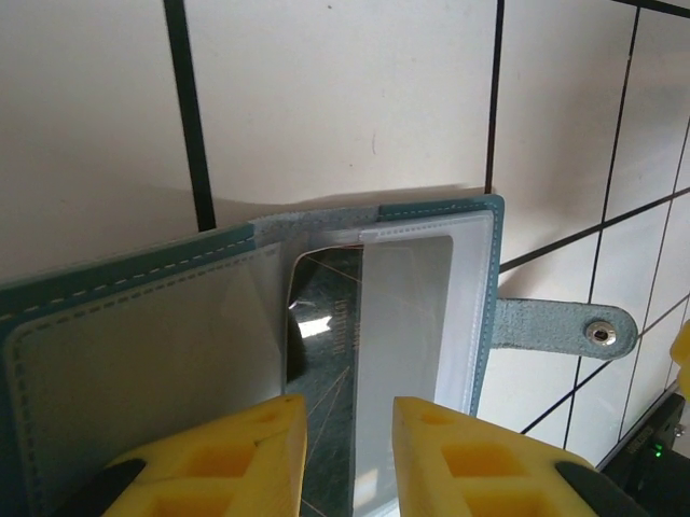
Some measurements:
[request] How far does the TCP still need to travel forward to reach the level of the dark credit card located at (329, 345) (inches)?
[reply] About 0.7 in, forward only.
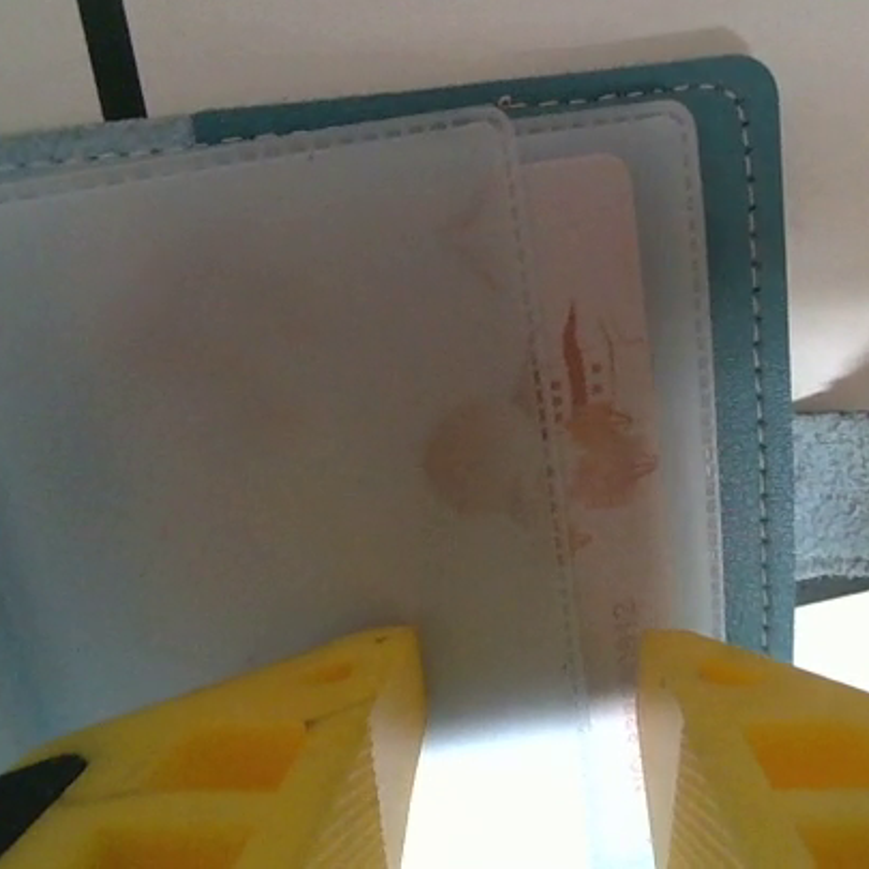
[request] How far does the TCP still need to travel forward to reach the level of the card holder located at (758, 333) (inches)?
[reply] About 0.6 in, forward only.
